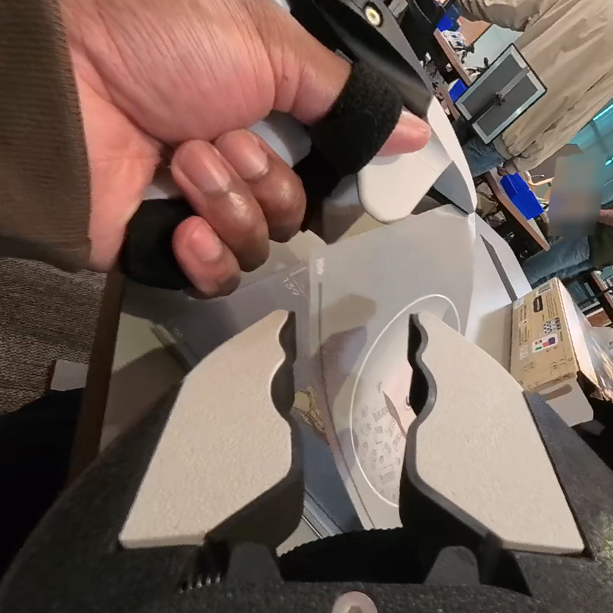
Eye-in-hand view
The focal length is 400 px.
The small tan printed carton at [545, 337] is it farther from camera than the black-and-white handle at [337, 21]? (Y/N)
Y

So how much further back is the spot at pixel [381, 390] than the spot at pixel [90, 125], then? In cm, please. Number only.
5.7

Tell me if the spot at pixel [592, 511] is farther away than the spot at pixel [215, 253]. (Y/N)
N

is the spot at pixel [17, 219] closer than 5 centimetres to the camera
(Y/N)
N

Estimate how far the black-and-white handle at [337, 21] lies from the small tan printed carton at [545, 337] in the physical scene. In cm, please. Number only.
43.0

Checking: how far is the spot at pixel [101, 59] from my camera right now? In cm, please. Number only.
11.2

